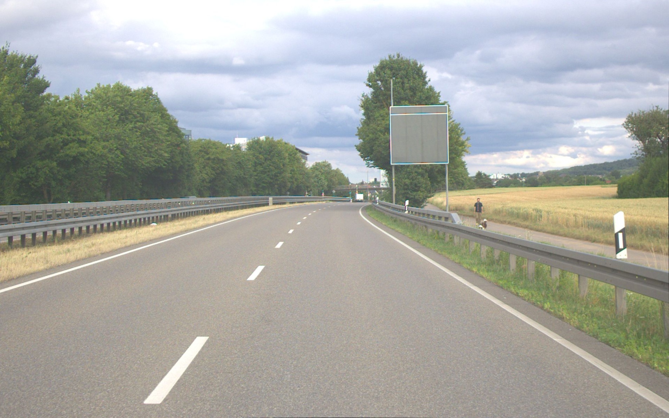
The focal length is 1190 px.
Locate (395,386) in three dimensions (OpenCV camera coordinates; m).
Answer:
(0.48, 1.38, 9.15)

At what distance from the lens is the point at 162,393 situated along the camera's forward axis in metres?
8.78

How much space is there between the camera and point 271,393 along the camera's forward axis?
8.87 m

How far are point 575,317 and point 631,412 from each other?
635 centimetres

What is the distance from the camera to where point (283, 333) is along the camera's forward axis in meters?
12.7

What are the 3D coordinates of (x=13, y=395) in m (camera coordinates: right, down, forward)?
(-2.31, 1.37, 8.62)

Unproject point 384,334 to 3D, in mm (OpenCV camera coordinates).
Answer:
(543, 1348, 12434)

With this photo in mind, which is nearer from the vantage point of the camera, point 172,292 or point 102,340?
point 102,340

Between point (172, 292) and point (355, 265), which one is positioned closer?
point (172, 292)

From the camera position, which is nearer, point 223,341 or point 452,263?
point 223,341

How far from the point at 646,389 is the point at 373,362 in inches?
96.9

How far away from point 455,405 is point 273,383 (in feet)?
5.16

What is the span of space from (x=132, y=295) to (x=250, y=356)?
20.7ft

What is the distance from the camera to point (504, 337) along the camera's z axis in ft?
40.4

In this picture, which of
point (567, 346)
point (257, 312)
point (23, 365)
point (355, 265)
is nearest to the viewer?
point (23, 365)

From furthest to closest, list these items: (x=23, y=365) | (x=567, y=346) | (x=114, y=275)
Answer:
(x=114, y=275) → (x=567, y=346) → (x=23, y=365)

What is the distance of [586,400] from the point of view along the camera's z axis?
846 centimetres

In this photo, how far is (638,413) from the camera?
8030 mm

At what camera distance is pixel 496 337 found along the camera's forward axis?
1227 centimetres

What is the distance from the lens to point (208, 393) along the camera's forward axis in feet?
29.0

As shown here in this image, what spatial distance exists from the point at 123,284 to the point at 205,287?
1.39 metres

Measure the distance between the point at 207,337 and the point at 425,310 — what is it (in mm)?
3888

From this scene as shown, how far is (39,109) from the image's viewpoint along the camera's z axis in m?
75.4
